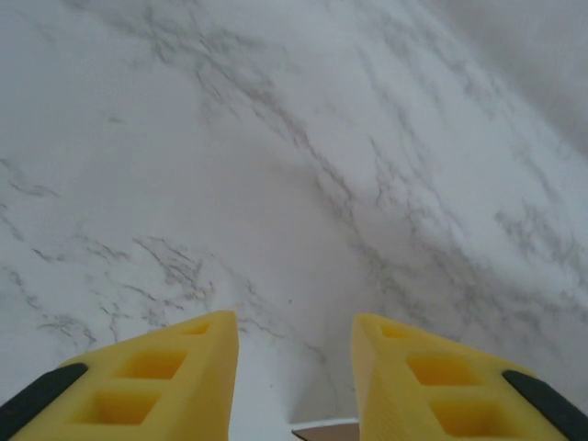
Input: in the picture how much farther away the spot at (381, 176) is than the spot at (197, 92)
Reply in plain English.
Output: How much farther the spot at (381, 176) is than the spot at (197, 92) from the camera: 0.058 meters.
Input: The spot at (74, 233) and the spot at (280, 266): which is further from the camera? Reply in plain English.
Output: Seen from the camera, of the spot at (74, 233) and the spot at (280, 266) the further one is the spot at (280, 266).
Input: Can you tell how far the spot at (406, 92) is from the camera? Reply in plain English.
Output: The photo places the spot at (406, 92) at a depth of 0.316 meters.
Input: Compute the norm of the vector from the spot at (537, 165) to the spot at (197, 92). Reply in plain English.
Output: Measured point to point, the spot at (537, 165) and the spot at (197, 92) are 0.376 meters apart.
